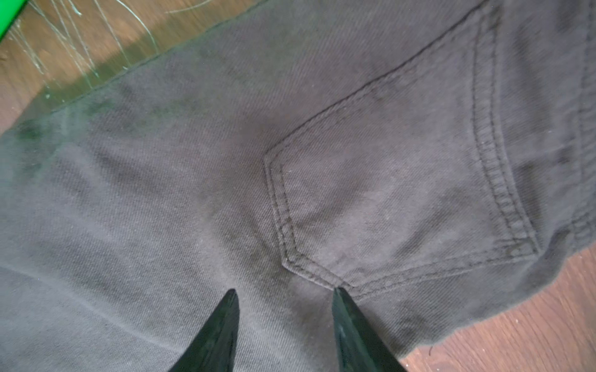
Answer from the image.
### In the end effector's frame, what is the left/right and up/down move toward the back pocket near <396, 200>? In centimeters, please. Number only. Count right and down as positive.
[+6.1, -2.4]

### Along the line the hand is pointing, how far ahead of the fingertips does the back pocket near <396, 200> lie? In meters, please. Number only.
0.046

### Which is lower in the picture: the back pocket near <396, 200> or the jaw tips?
the jaw tips

